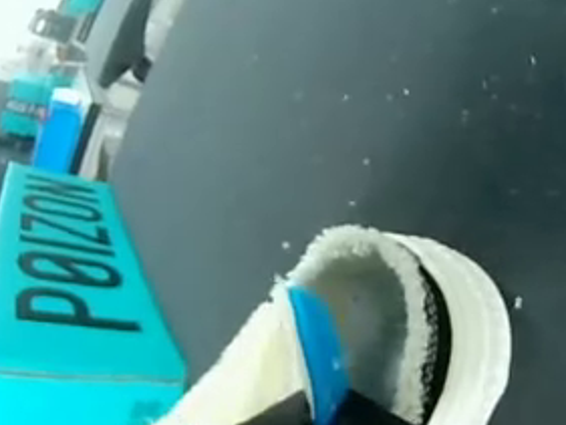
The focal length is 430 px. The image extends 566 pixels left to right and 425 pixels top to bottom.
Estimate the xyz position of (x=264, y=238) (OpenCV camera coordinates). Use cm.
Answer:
(-1.1, 1.6, 25.4)

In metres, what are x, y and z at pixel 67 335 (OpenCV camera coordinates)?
(-0.156, 0.084, 0.268)

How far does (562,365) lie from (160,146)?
418 mm

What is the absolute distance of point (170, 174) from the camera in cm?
40.0

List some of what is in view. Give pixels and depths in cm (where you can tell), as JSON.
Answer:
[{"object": "teal box", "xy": [71, 315], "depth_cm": 29.1}, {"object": "shoe", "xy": [466, 337]}, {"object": "blue insole", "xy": [319, 353]}]

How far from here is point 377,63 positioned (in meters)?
0.21

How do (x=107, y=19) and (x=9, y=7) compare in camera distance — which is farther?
(x=9, y=7)

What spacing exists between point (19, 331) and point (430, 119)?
28.3 cm

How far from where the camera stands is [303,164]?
24.1cm

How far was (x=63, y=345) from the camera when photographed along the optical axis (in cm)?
25.7

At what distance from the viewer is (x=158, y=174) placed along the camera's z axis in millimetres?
428

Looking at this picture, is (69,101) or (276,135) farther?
(69,101)

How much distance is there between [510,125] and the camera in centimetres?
14.6

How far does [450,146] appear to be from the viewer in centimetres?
16.7

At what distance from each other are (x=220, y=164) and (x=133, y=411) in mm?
197

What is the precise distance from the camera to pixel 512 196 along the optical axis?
0.460 feet

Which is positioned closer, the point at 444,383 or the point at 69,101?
the point at 444,383

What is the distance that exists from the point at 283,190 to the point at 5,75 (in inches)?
74.96
